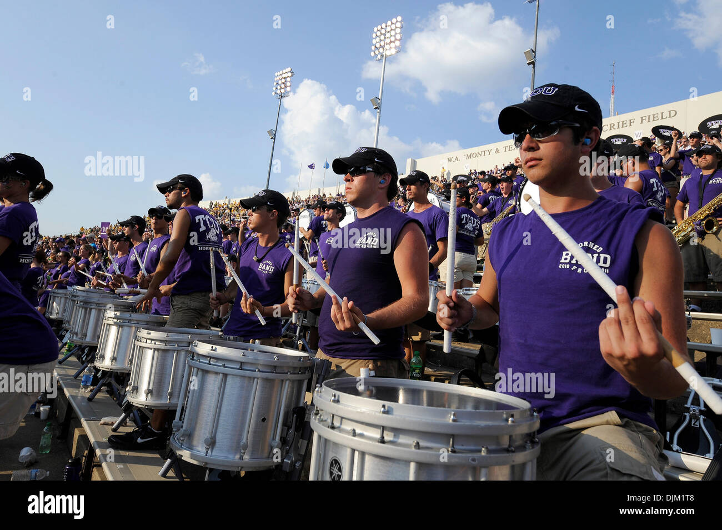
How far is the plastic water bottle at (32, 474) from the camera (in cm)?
446.5
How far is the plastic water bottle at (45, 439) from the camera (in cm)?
598.8
